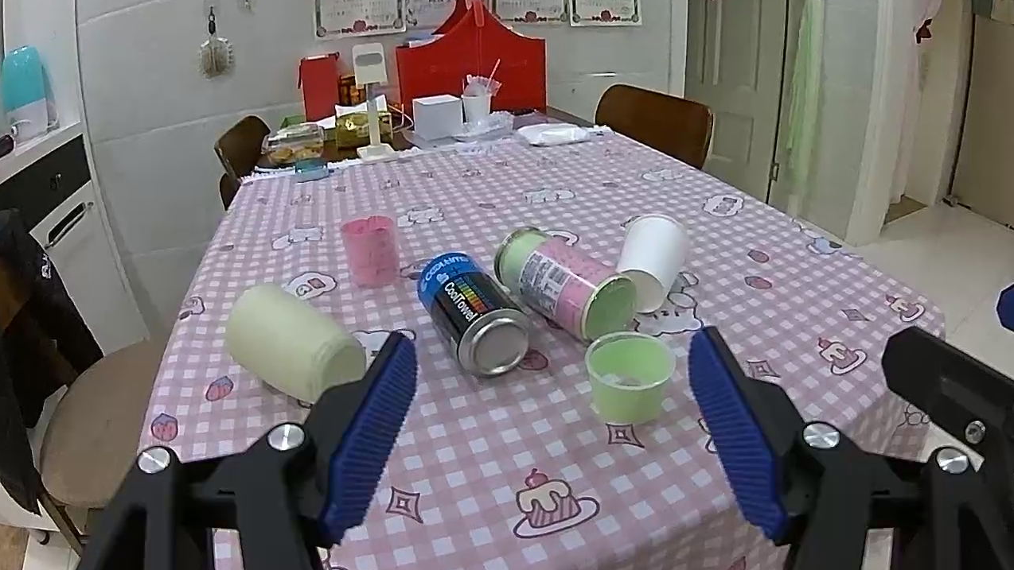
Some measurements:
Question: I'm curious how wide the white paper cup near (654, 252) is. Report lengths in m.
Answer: 0.061 meters.

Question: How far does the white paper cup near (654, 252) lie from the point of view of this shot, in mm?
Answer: 464 millimeters.

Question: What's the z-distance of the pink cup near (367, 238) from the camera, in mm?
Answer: 476 millimeters.

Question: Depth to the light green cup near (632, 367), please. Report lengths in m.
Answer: 0.359 meters.

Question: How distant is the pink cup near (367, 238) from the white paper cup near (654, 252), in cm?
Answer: 28.7 centimeters.

